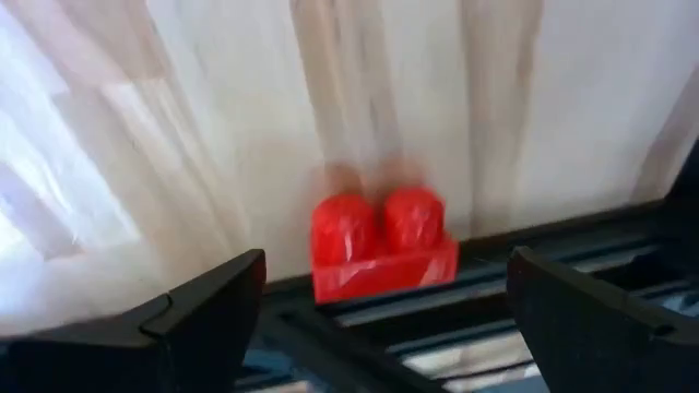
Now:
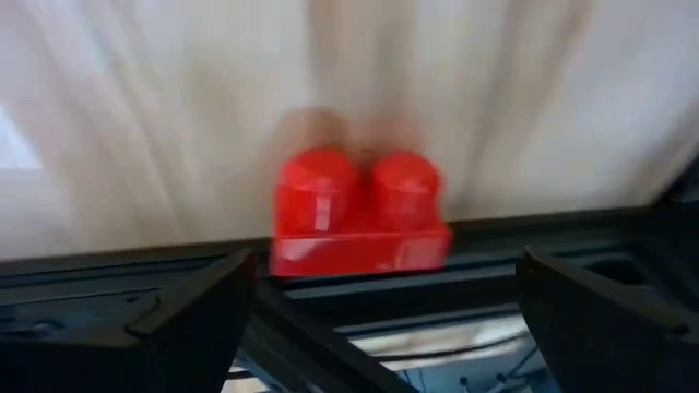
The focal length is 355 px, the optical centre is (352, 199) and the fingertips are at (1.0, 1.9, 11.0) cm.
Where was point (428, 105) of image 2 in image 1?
[421, 146]
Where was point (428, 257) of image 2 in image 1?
[443, 272]
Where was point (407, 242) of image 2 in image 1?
[422, 261]
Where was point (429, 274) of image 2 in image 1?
[454, 289]
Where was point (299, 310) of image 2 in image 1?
[349, 332]
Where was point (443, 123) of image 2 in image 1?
[438, 158]
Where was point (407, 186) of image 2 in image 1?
[414, 214]
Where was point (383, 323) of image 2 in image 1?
[428, 340]
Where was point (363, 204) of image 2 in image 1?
[380, 235]
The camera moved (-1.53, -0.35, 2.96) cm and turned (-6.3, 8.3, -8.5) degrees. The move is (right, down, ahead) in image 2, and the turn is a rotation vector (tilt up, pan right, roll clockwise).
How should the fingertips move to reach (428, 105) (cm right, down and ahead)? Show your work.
Same point in image 1: (421, 146)
Lens distortion: small
Without the rotation = (421, 146) rotated by (6.3, -8.3, 8.5) degrees = (380, 114)
Shift in x = 380 − 428 = -48 px
Pixels from centre = 380 − 352 = 28 px
Depth = (focal length × move right − pixels from centre × move ahead) / shift = (355 × (-1.53) − 28 × 2.96) / (-48) = (-543.15 − 82.88) / (-48) = -626.03 / (-48) = 13.0 cm
Right of the camera = (x − centre x) × depth / focal length = (428 − 352) × 13.0 / 355 = 2.8 cm
Down from the camera = (y − centre y) × depth / focal length = (105 − 199) × 13.0 / 355 = -3.4 cm
From the fingertips = (right, down, depth) − fingertips = (2.8, -3.4, 13.0) − (1.0, 1.9, 11.0) = (1.8, -5.3, 2.0) cm
Between the fingers? no
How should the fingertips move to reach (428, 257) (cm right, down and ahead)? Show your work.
Same point in image 1: (443, 272)
Lens distortion: small
Without the rotation = (443, 272) rotated by (6.3, -8.3, 8.5) degrees = (380, 239)
Shift in x = 380 − 428 = -48 px
Pixels from centre = 380 − 352 = 28 px
Depth = (focal length × move right − pixels from centre × move ahead) / shift = (355 × (-1.53) − 28 × 2.96) / (-48) = (-543.15 − 82.88) / (-48) = -626.03 / (-48) = 13.0 cm
Right of the camera = (x − centre x) × depth / focal length = (428 − 352) × 13.0 / 355 = 2.8 cm
Down from the camera = (y − centre y) × depth / focal length = (257 − 199) × 13.0 / 355 = 2.1 cm
From the fingertips = (right, down, depth) − fingertips = (2.8, 2.1, 13.0) − (1.0, 1.9, 11.0) = (1.8, 0.2, 2.0) cm
Between the fingers? no
